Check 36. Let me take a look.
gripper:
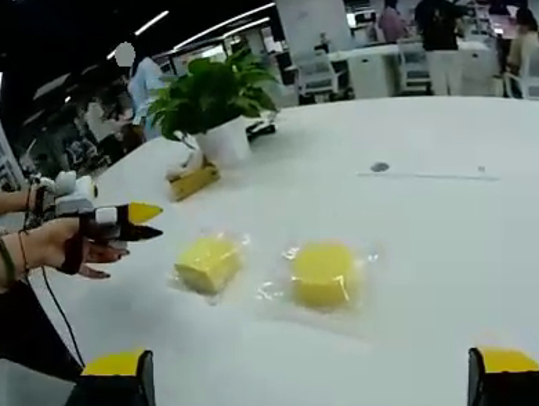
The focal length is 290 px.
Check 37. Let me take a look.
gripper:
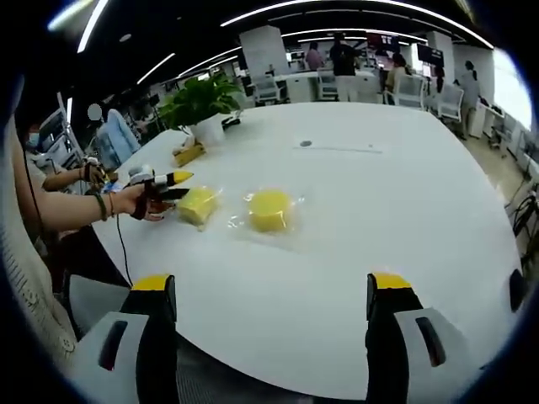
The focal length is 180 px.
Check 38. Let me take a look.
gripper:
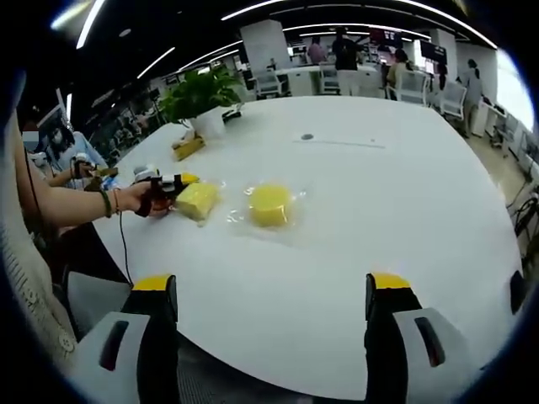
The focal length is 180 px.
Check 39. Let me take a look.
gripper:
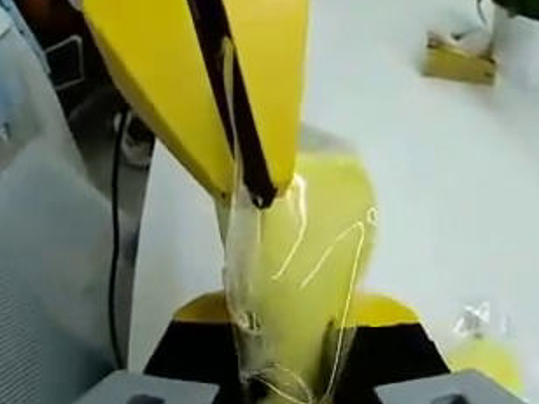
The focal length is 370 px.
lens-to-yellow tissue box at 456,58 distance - 52.6 cm.
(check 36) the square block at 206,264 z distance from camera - 41.8 cm.
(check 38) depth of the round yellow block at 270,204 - 31.5 cm.
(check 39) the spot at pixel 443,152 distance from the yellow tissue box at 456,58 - 20.4 cm.
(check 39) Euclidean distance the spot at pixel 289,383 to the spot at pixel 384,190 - 37.3 cm.
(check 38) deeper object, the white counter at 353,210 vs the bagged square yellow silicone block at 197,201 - The bagged square yellow silicone block.
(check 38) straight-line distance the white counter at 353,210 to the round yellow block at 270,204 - 15.8 cm.
